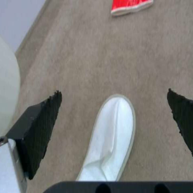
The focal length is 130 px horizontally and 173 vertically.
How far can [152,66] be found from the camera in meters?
0.38

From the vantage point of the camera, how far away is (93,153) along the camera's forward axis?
12.47 inches

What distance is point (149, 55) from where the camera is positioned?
402 mm

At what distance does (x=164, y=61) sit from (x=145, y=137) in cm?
18.4

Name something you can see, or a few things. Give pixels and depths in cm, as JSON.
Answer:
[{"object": "white slipper", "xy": [111, 142], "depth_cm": 30.6}]

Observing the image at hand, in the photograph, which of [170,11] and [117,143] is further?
[170,11]

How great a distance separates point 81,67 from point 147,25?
268 millimetres

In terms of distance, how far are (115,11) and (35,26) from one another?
0.50 meters

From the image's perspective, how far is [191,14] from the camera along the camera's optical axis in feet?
1.33

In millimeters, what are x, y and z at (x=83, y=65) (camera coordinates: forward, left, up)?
(493, 48, 88)

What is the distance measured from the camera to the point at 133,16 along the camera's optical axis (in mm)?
502

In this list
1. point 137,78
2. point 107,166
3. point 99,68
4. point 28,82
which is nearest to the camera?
point 107,166

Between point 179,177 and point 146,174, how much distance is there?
6.6cm

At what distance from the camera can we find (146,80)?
371 mm

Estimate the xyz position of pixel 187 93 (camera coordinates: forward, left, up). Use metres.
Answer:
(0.315, -0.230, 0.006)

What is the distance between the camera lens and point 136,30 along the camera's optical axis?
465 mm

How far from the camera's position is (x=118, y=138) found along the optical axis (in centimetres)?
30.5

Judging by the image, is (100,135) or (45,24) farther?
(45,24)
